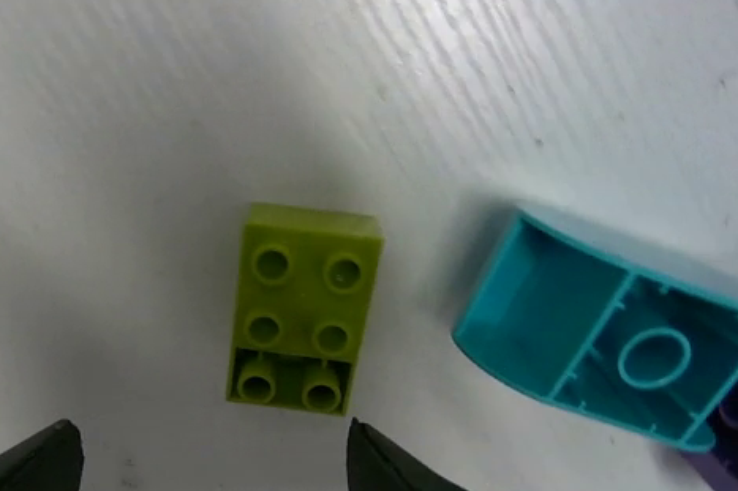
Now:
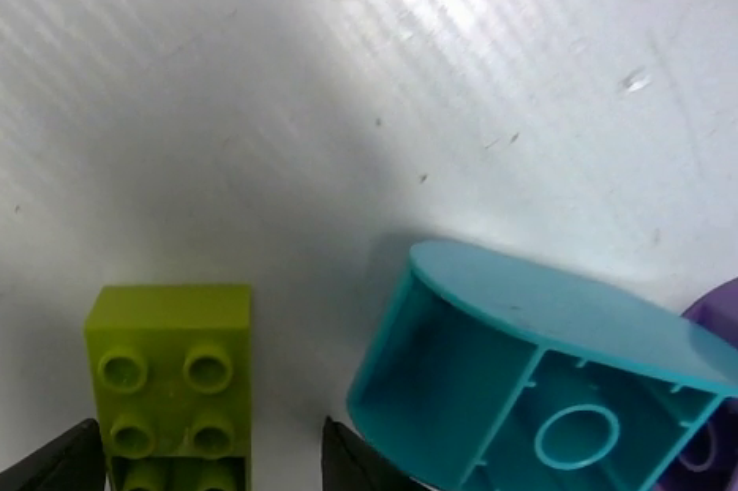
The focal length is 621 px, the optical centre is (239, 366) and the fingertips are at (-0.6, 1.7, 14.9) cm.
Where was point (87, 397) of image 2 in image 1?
[223, 294]
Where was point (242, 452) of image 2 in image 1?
[350, 358]
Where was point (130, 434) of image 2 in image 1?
[262, 325]
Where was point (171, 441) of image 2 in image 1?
[297, 335]
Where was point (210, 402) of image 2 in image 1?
[339, 303]
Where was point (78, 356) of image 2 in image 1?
[212, 263]
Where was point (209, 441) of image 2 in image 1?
[328, 340]
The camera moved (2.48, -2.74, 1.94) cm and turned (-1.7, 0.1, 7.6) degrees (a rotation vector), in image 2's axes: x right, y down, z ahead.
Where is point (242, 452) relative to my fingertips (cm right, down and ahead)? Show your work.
Match in image 1: (350, 358)
Lens distortion: small
With the camera's turn undone = (350, 358) rotated by (1.7, -0.1, -7.6) degrees = (346, 325)
Disparity in y = 325 - 452 = -127 px
Pixels from centre = 325 - 366 = -41 px
Depth = (focal length * move down - pixels from centre * move ahead) / disparity = (621 * (-2.74) - (-41) * 1.94) / (-127) = (-1701.54 - (-79.54)) / (-127) = -1622 / (-127) = 12.8 cm
Right of the camera = (x - centre x) * depth / focal length = (242 - 239) * 12.8 / 621 = 0.1 cm
Down from the camera = (y - centre y) * depth / focal length = (452 - 366) * 12.8 / 621 = 1.8 cm
Offset = (right, down, depth) - fingertips = (0.1, 1.8, 12.8) - (-0.6, 1.7, 14.9) = (0.7, 0.1, -2.1) cm
Would closing now pinch that exact spot? maybe
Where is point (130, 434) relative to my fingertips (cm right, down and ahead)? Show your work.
Match in image 1: (262, 325)
Lens distortion: small
With the camera's turn undone = (262, 325) rotated by (1.7, -0.1, -7.6) degrees = (254, 304)
Disparity in y = 304 - 434 = -130 px
Pixels from centre = 304 - 366 = -62 px
Depth = (focal length * move down - pixels from centre * move ahead) / disparity = (621 * (-2.74) - (-62) * 1.94) / (-130) = (-1701.54 - (-120.28)) / (-130) = -1581.26 / (-130) = 12.2 cm
Right of the camera = (x - centre x) * depth / focal length = (130 - 239) * 12.2 / 621 = -2.1 cm
Down from the camera = (y - centre y) * depth / focal length = (434 - 366) * 12.2 / 621 = 1.3 cm
Offset = (right, down, depth) - fingertips = (-2.1, 1.3, 12.2) - (-0.6, 1.7, 14.9) = (-1.5, -0.4, -2.7) cm
Would closing now pinch that exact spot? no
